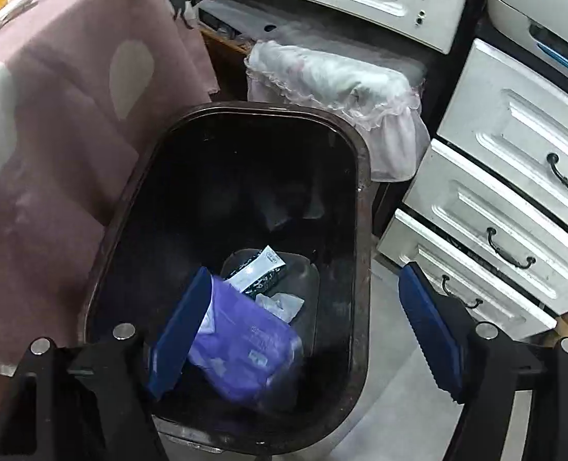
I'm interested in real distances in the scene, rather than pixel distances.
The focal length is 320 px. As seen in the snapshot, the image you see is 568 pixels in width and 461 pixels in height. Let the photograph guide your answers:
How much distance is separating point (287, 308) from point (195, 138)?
28.3cm

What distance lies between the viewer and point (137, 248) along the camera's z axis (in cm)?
27.3

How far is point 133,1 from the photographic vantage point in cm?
17.3

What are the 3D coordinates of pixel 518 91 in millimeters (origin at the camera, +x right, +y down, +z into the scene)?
(287, -161, 282)

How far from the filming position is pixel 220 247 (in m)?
0.518

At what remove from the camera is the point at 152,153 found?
27.8 cm

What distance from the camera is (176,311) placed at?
0.306 ft

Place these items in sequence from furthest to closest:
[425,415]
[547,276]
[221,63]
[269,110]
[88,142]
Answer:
[221,63] > [425,415] > [547,276] > [269,110] > [88,142]

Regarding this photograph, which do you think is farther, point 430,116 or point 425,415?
point 425,415

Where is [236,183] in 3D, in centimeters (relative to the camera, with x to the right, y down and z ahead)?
(-6.2, -5.9, 40.1)

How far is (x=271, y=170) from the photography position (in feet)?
1.225

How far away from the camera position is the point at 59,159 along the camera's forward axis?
0.167m

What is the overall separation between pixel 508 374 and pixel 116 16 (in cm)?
27.9

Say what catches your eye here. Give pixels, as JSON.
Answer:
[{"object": "purple bag", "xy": [249, 344]}]

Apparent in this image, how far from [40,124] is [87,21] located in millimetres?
72

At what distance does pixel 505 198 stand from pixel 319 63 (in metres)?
0.367

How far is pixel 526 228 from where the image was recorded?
390 millimetres

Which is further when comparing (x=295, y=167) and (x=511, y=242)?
(x=511, y=242)
